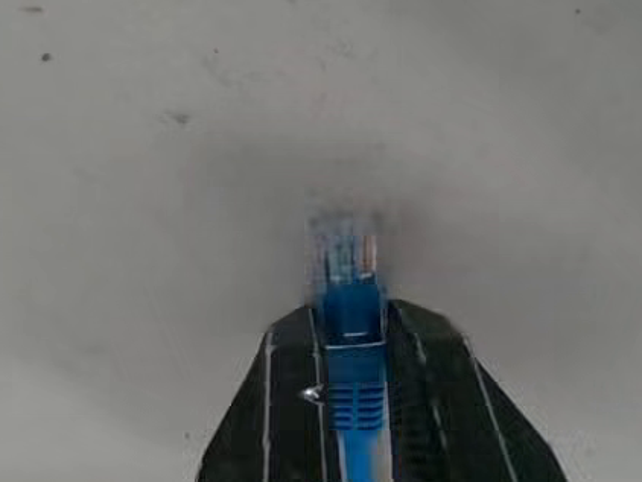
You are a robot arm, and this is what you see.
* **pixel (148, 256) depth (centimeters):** 9
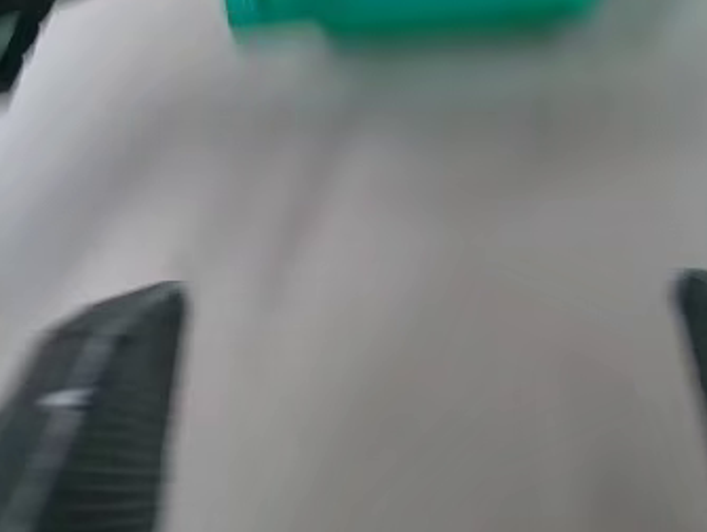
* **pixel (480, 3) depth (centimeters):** 21
